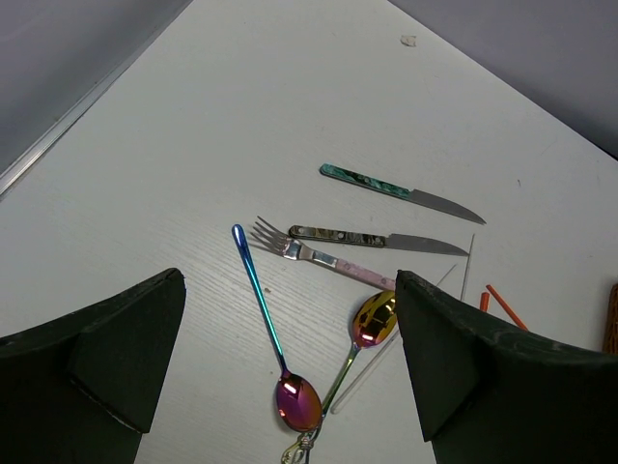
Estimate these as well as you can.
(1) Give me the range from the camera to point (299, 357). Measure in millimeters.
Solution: 375 millimeters
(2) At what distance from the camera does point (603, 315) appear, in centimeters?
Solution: 51.7 centimeters
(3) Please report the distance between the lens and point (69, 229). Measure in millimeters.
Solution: 347 millimeters
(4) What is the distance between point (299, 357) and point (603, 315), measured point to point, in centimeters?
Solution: 44.1 centimeters
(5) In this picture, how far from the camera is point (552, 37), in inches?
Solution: 21.1 inches
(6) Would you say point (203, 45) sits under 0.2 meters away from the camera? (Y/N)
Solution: N
